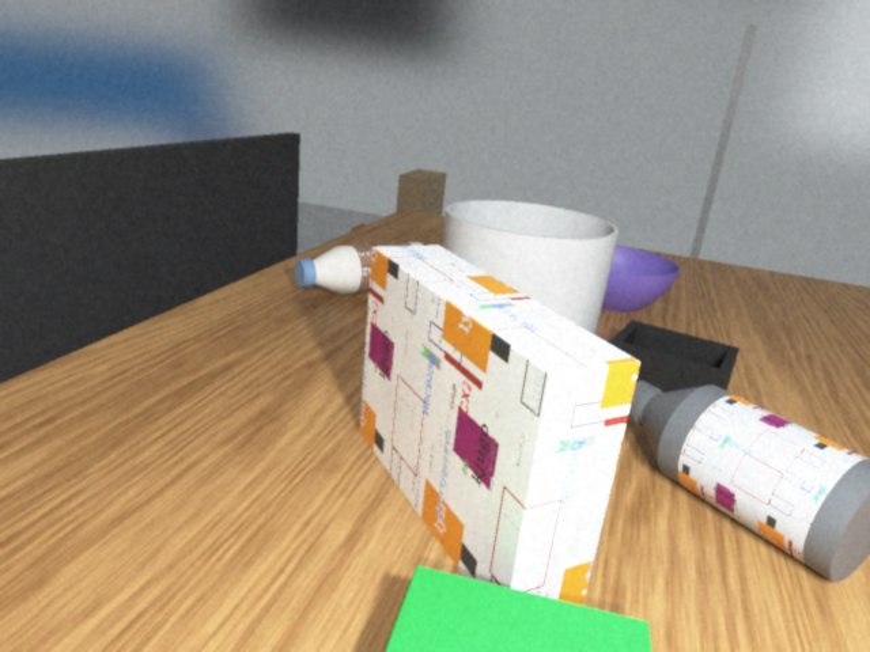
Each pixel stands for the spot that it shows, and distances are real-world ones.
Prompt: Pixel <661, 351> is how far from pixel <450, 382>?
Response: 35.9 cm

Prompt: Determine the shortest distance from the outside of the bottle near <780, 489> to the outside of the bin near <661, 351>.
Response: 8.4 cm

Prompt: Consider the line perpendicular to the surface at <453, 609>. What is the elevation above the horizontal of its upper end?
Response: 90 deg

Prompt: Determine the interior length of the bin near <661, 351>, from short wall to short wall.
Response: 8.3 cm

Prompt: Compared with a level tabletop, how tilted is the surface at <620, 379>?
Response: 90 deg

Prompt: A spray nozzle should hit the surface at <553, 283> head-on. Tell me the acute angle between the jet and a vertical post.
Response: 89 deg

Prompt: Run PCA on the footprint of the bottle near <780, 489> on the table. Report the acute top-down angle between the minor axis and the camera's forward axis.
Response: 56 deg

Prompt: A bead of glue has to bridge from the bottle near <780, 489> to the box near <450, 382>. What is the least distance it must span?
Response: 11.0 cm

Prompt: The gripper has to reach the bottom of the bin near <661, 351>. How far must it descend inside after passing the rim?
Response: 2.9 cm

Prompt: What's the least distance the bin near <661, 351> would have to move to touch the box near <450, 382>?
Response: 19.6 cm

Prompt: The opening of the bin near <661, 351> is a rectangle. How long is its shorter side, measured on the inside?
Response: 6.0 cm

